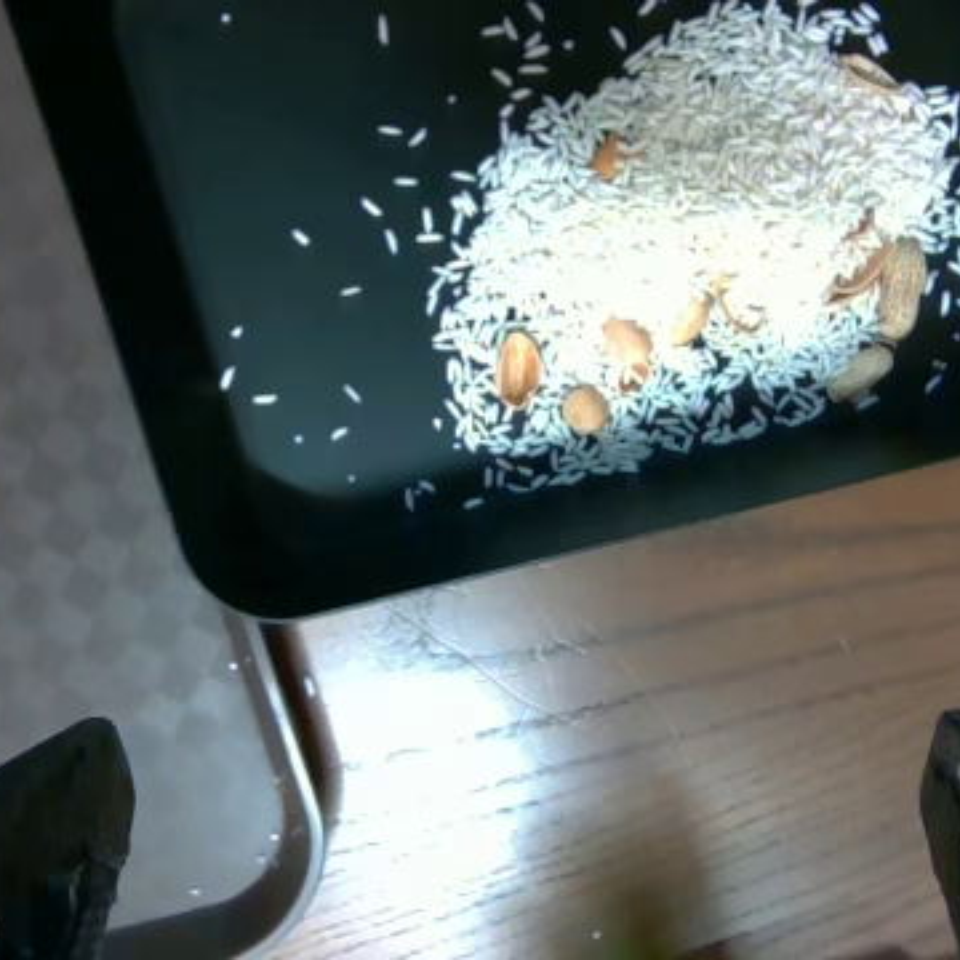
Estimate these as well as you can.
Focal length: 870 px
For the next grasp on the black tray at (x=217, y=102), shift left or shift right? Left
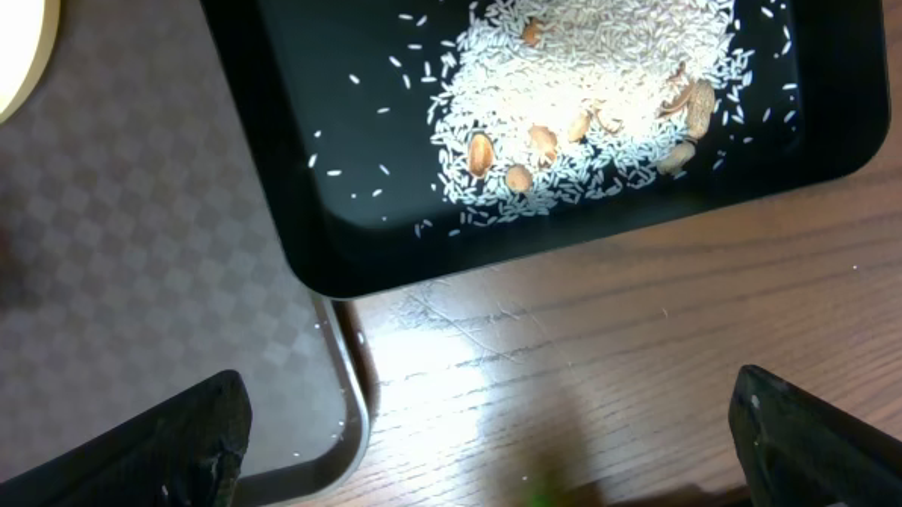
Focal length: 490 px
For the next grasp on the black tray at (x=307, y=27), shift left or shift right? Left
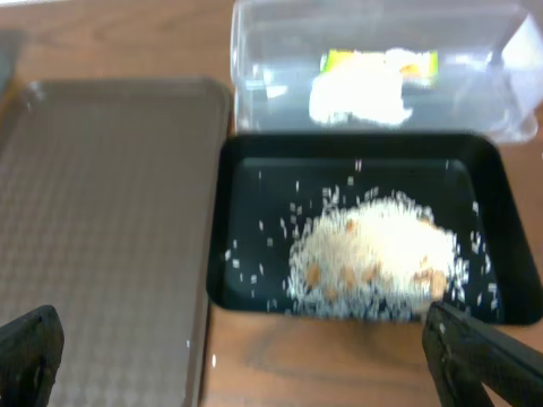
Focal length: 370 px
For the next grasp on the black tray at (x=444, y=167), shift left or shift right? Right
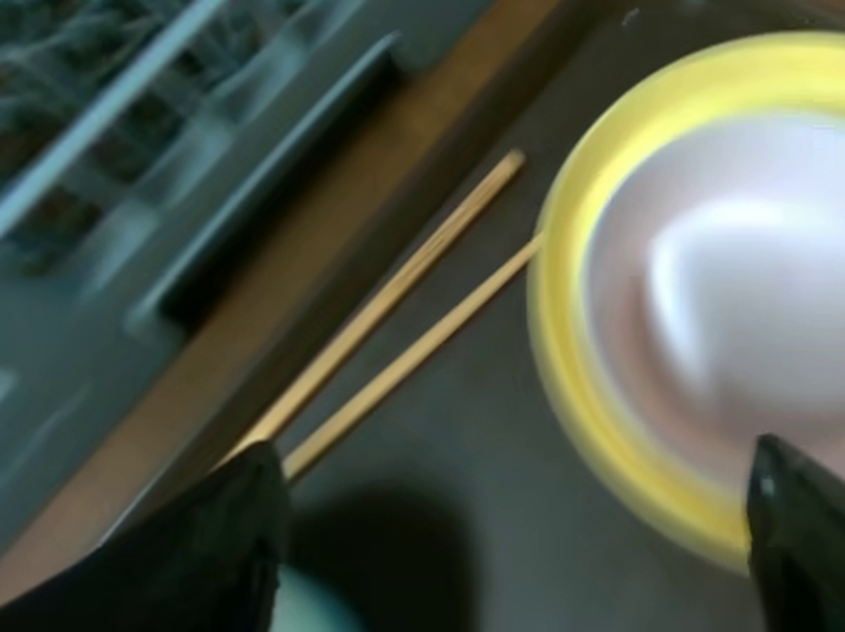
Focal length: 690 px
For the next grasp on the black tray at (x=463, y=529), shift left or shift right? Left
